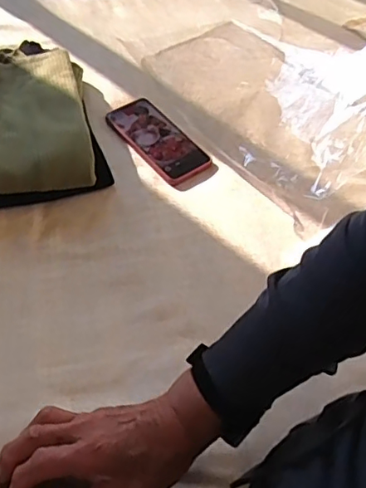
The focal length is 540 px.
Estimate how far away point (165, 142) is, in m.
0.780
